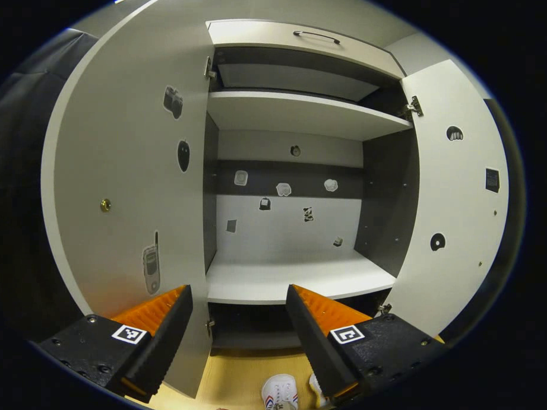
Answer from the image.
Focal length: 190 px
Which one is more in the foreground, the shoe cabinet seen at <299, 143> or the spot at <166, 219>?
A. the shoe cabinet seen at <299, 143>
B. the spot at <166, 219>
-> B
